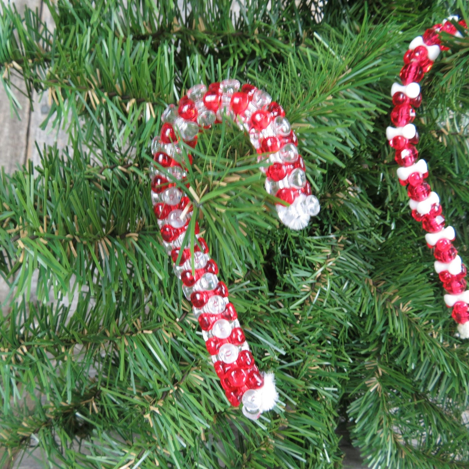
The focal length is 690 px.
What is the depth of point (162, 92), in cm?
21.3
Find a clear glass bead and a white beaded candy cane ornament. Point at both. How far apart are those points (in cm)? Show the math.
Clear glass bead: at (252, 403), depth ≈ 20.2 cm
White beaded candy cane ornament: at (180, 212), depth ≈ 19.5 cm
Offset across the image ≈ 5.9 cm
Depth offset = 20.2 - 19.5 = 0.7 cm
Straight-line distance = √(offset across the image² + depth offset²) = √(5.9² + 0.7²) = 5.9 cm
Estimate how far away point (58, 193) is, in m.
0.20
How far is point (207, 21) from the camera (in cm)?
23.2
